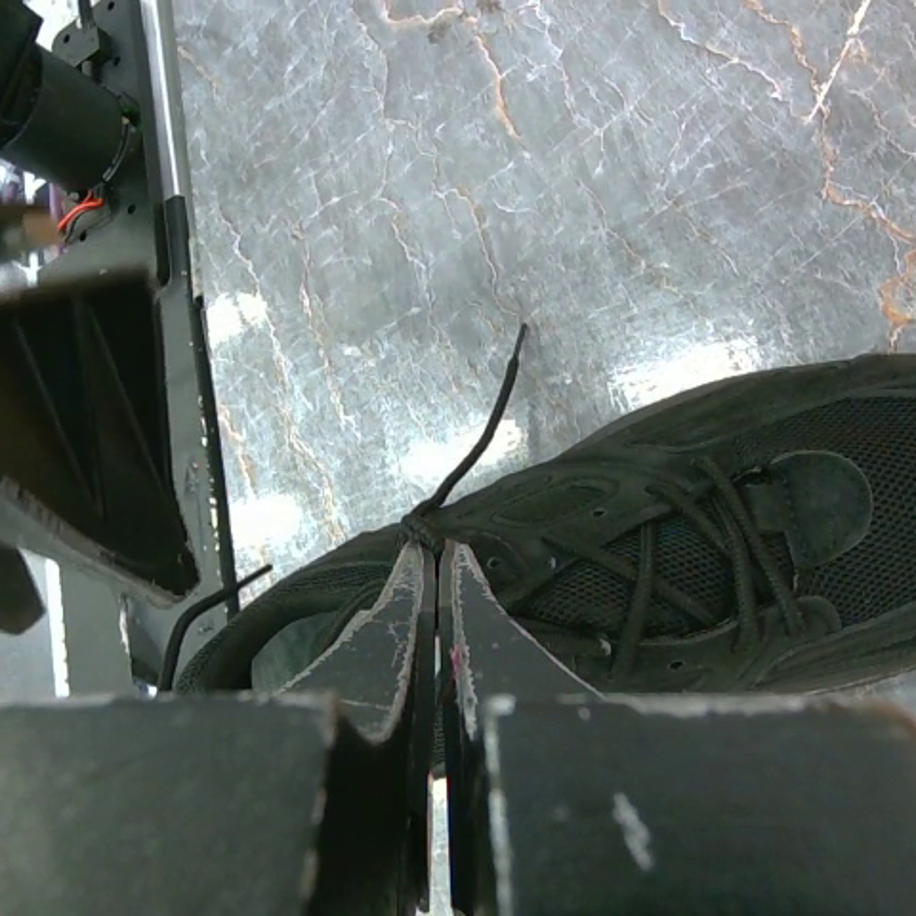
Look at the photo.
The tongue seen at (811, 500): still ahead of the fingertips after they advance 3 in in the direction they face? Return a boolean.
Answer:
False
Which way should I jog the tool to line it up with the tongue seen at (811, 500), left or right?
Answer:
right
